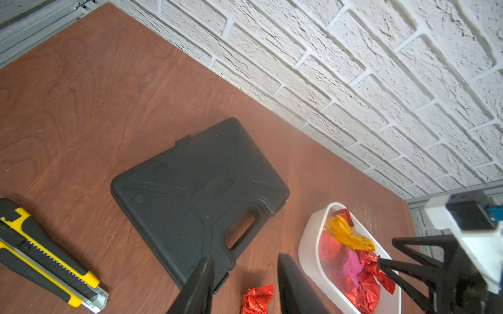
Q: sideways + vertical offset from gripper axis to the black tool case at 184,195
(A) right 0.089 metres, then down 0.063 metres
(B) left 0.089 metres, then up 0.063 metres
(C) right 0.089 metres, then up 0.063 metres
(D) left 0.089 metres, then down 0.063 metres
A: D
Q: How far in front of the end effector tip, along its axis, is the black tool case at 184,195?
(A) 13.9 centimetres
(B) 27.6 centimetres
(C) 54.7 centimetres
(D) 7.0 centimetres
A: A
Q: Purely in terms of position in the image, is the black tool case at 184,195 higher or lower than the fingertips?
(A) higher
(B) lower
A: A
